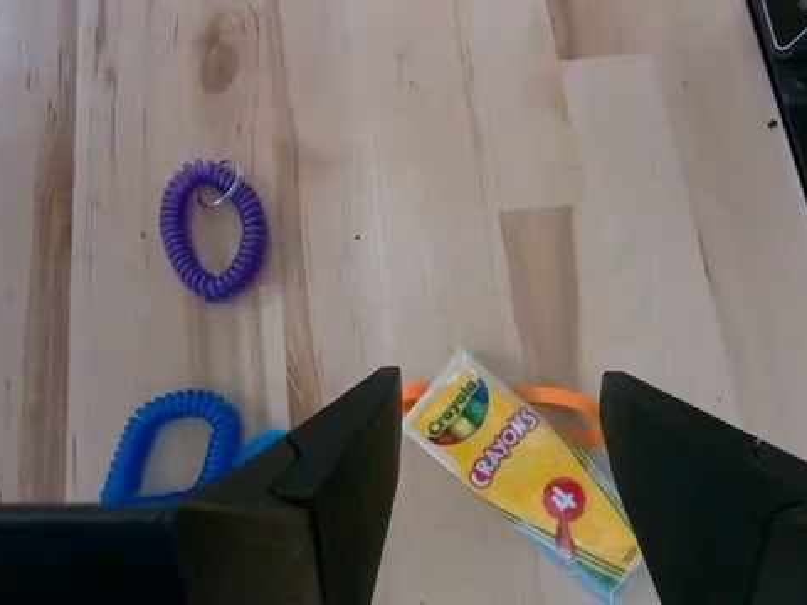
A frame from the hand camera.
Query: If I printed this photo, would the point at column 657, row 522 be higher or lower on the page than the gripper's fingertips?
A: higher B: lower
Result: B: lower
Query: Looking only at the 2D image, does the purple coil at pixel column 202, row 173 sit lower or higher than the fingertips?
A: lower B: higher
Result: B: higher
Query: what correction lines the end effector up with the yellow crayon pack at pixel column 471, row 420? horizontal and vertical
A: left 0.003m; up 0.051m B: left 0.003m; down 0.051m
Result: B: left 0.003m; down 0.051m
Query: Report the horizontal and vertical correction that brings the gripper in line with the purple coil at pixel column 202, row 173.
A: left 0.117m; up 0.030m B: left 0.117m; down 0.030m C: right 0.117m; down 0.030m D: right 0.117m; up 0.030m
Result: A: left 0.117m; up 0.030m
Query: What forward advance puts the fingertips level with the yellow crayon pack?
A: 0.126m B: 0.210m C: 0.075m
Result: C: 0.075m
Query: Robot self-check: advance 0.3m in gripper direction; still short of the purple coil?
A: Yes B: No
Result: B: No
